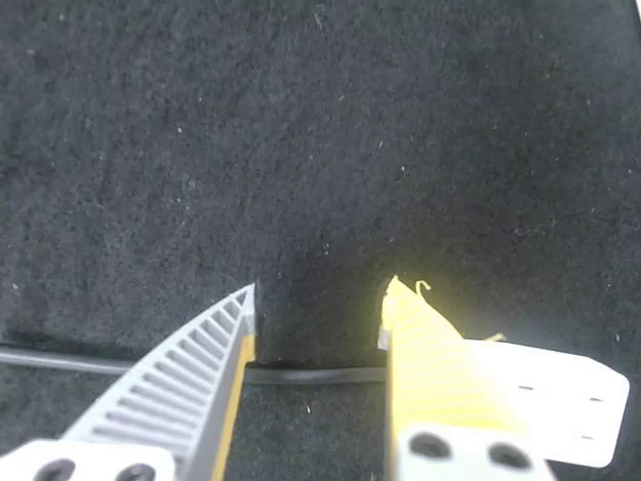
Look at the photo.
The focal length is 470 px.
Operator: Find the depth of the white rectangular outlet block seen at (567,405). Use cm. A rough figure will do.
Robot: 14 cm
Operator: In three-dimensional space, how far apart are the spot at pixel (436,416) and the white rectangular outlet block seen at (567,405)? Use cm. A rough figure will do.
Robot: 8 cm
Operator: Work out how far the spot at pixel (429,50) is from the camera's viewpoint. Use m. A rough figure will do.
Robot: 0.15 m
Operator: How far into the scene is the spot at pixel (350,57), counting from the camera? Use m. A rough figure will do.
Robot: 0.14 m
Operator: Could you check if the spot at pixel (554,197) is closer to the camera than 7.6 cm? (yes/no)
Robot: no
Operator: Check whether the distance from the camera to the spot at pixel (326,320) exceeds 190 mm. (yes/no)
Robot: no
